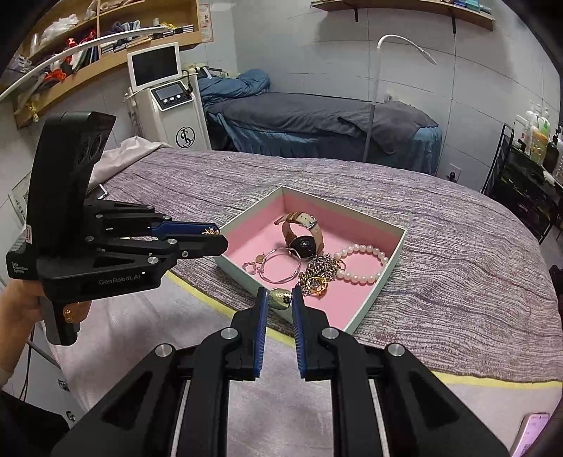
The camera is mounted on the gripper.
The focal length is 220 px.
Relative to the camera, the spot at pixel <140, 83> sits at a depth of 32.9 in.
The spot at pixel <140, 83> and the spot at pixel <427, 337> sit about 61.8 in from each other.
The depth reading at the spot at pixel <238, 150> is 55.5 in.
